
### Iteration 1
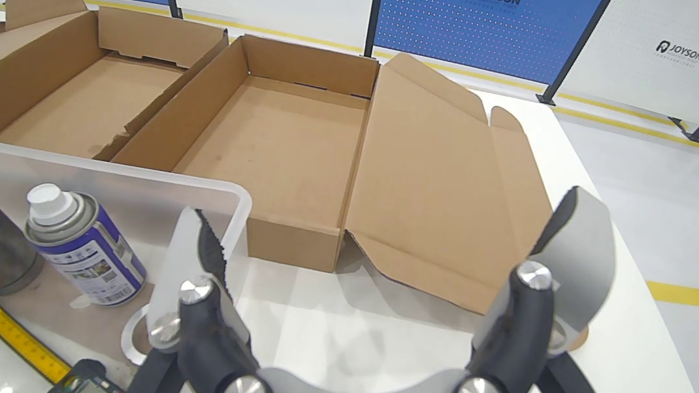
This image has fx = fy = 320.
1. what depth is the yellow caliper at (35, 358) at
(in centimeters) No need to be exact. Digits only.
20
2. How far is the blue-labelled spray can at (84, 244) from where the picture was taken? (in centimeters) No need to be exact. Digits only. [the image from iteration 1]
19

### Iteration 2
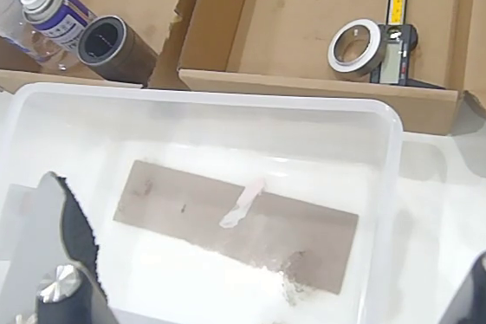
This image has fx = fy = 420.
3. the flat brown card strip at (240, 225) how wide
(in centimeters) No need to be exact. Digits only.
6
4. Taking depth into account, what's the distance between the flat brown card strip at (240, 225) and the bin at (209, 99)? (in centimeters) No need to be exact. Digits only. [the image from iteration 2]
11
